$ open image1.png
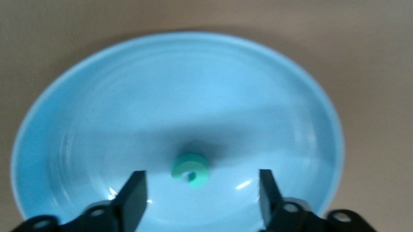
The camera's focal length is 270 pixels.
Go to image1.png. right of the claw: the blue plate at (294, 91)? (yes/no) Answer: Yes.
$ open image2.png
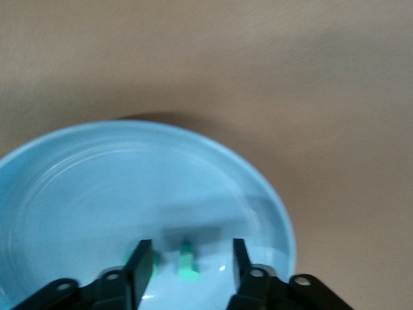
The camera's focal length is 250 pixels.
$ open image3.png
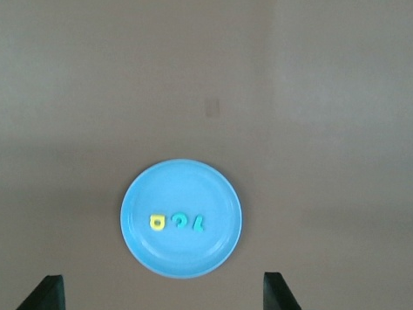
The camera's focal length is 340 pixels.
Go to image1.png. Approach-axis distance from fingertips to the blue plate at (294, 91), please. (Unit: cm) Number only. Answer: 1.2
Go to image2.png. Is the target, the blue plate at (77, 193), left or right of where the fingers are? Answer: left
